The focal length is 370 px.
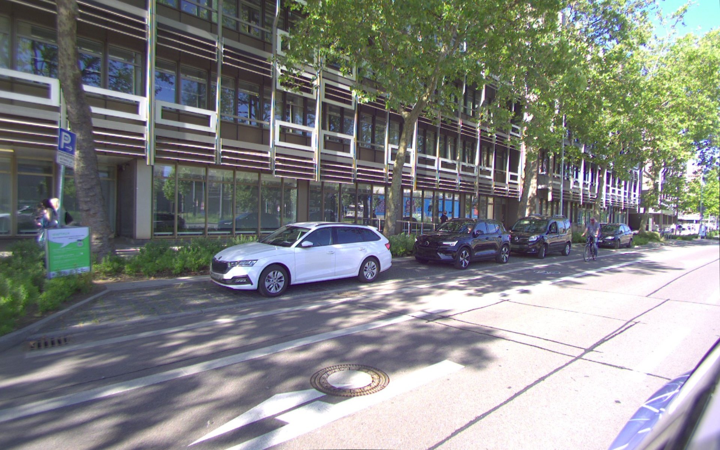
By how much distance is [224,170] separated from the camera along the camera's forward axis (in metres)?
17.3

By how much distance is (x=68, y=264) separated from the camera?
6.85 meters

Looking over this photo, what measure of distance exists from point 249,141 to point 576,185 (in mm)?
31488

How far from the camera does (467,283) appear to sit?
30.7ft

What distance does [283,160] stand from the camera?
60.4 feet

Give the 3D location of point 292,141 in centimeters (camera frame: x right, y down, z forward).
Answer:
(-316, -387, 1876)

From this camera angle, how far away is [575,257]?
653 inches

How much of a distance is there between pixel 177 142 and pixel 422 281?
1060 cm

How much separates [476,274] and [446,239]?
155cm

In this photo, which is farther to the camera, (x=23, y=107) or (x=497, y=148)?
(x=497, y=148)

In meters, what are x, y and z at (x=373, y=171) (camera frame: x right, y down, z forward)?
(1.12, -2.89, 22.51)

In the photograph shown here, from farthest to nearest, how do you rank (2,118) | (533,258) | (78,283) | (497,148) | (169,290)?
(497,148) → (533,258) → (2,118) → (169,290) → (78,283)

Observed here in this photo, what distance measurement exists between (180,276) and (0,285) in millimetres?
3213

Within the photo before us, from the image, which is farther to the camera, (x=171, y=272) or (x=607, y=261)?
(x=607, y=261)

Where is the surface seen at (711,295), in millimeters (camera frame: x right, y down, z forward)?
(7569, 1526, 7905)

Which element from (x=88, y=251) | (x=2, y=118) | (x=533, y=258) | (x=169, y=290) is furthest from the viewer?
(x=533, y=258)

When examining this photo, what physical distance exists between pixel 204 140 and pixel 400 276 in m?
9.84

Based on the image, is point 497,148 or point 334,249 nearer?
point 334,249

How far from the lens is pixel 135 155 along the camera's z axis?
14.2 metres

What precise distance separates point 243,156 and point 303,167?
366 centimetres

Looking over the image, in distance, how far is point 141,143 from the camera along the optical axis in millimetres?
14363

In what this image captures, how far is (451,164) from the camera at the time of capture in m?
27.8

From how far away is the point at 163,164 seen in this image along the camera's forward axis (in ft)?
51.2
